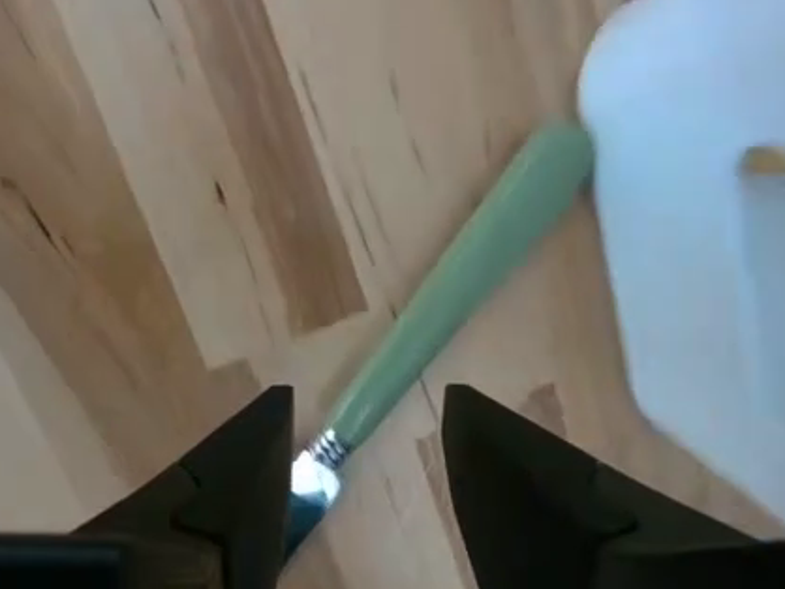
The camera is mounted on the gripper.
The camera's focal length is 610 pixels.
Longest side of the green handle — how long? Round it.
Answer: 4 inches.
Report the depth value at the green handle. Round it.
Answer: 6 inches.
